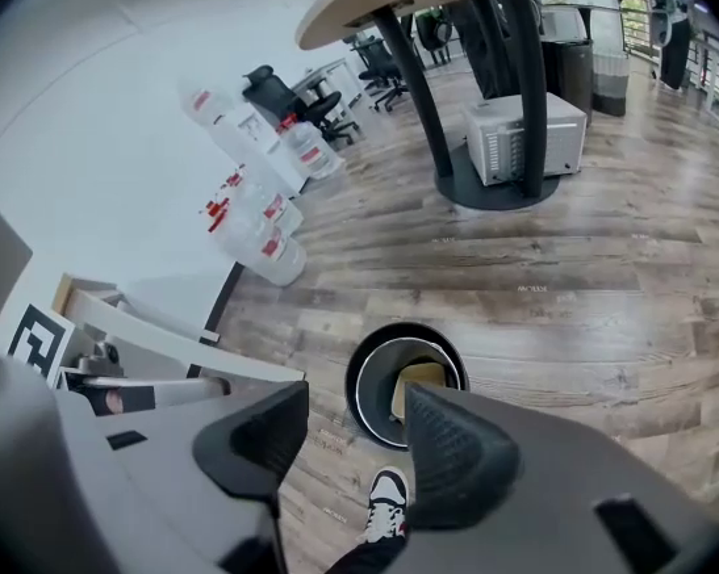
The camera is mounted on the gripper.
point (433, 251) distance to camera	75.8 cm
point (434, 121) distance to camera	68.4 cm
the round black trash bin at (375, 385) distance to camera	41.4 cm
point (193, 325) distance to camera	121.6 cm
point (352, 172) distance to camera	143.4 cm
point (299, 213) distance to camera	138.6 cm
